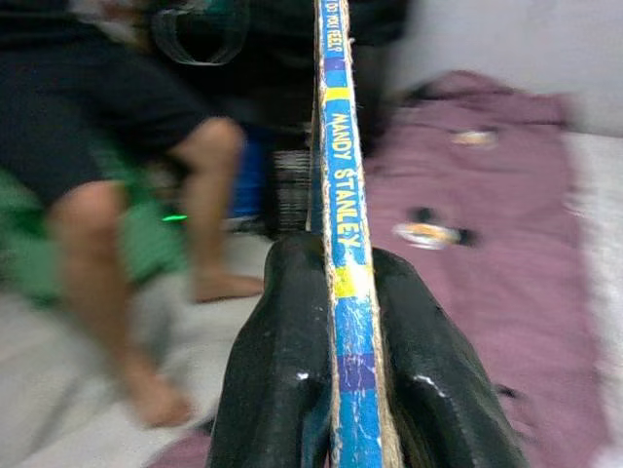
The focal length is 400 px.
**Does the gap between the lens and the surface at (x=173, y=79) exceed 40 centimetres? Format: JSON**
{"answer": true}

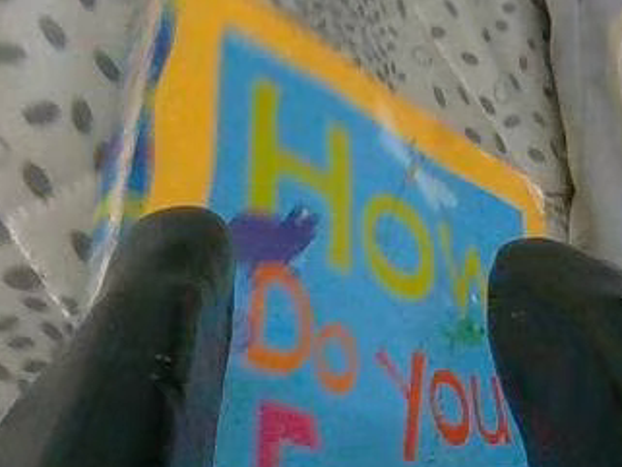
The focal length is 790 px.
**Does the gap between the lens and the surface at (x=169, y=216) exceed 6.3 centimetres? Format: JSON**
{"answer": true}

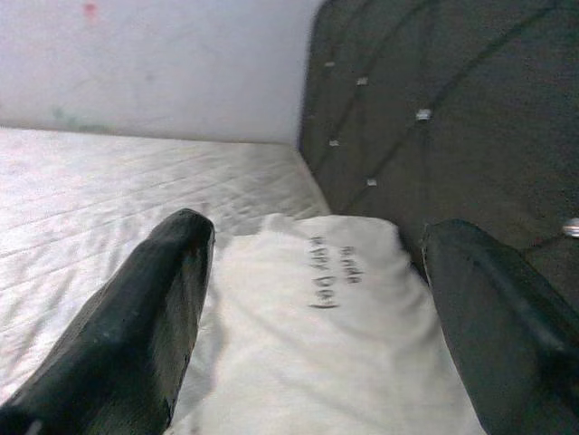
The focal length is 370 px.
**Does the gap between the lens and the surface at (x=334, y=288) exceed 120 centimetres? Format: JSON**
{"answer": false}

